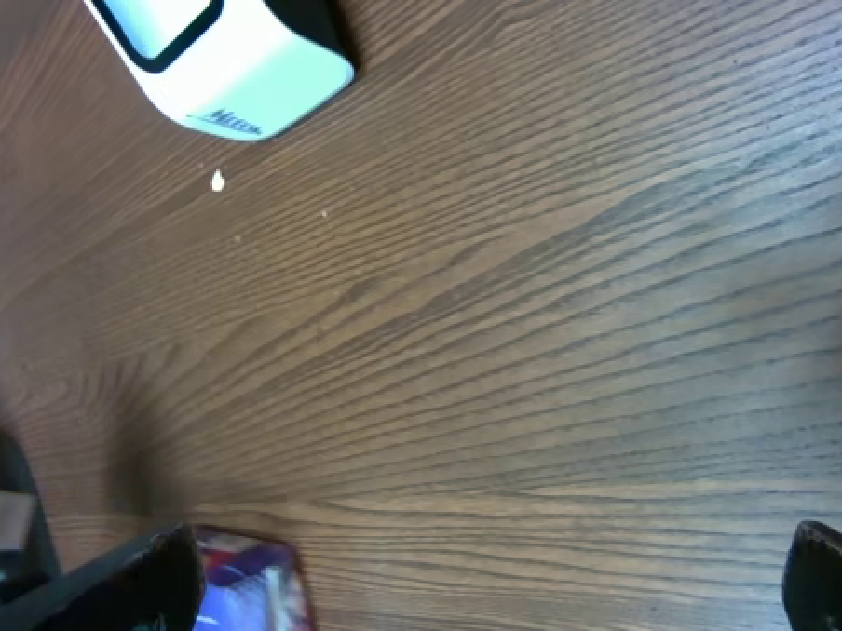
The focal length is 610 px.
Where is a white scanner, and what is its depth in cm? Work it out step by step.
Pixel: (237, 62)
Edge pixels: (131, 70), (354, 70)
Size in the image = 354 - 131 = 223 px
True size ≈ 10.2 cm
Depth = focal length · true size / size in the image = 610 · 10.2 / 223 = 27.9 cm
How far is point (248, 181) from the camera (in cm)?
35.2
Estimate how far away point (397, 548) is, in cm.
34.4
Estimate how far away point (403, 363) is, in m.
0.317
